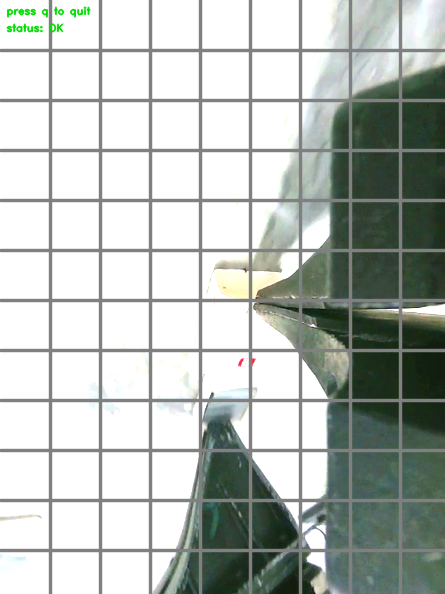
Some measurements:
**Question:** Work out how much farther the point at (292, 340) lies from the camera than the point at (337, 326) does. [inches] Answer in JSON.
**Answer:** {"value_in": 1.3}

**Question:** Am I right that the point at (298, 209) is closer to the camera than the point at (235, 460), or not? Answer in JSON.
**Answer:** {"value": true}

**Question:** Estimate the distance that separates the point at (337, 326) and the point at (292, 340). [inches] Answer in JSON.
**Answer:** {"value_in": 1.3}

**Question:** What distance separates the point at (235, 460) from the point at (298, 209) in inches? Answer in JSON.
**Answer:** {"value_in": 6.2}

